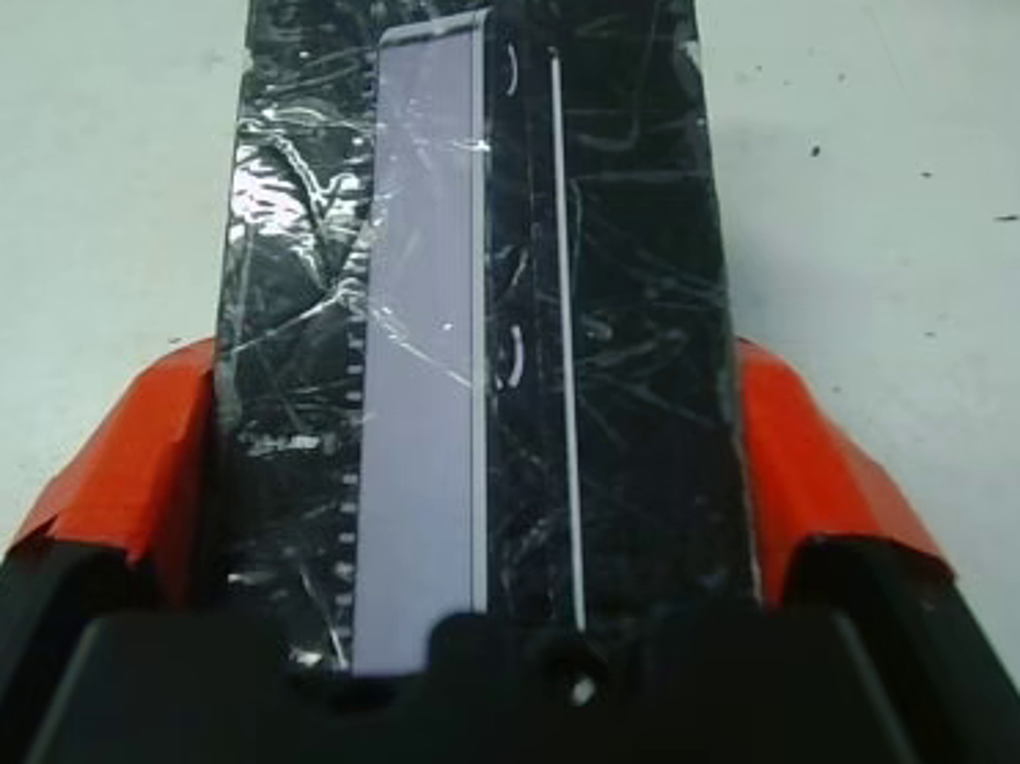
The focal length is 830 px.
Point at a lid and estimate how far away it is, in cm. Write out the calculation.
Position in the image: (468, 265)
Opposite edges: (220, 317), (725, 286)
Apparent size = √((725 − 220)² + (317 − 286)²) = 506 px
Actual size ≈ 6.6 cm
Depth = focal length × actual size / apparent size = 830 × 6.6 / 506 = 10.8 cm
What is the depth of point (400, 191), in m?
0.114
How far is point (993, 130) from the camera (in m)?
0.167
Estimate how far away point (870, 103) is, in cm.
17.2
